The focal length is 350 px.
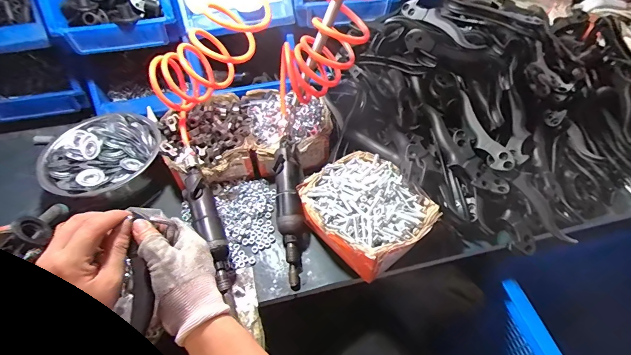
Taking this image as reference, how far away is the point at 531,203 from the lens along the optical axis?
0.515 m

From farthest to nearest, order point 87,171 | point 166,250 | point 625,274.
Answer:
point 625,274 → point 87,171 → point 166,250

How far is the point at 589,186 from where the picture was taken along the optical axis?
0.561 metres

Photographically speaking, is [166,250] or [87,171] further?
[87,171]

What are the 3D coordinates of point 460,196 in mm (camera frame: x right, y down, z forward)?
(222, 29, 527)

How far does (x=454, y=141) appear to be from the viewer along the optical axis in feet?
1.795

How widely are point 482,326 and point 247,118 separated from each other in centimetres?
68.4

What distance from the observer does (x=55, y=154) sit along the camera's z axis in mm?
566

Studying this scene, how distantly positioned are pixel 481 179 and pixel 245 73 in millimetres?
484

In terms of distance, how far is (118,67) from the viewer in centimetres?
69.7

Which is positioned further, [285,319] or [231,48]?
[231,48]

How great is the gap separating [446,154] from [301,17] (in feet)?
1.177

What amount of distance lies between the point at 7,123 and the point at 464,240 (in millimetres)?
862

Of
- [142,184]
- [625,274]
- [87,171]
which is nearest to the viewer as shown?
[87,171]

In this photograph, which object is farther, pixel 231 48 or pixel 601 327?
pixel 601 327

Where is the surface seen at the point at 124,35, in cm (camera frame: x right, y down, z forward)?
(-31.7, -23.7, 57.4)

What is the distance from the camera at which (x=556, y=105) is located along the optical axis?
56.9 centimetres

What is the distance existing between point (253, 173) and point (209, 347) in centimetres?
33.0

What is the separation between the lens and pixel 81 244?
1.039 feet

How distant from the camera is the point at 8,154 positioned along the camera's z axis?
2.259 feet

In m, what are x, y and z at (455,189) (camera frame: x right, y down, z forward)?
(0.218, 0.018, 0.537)

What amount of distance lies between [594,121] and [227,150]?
0.649 metres

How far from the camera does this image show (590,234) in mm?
639
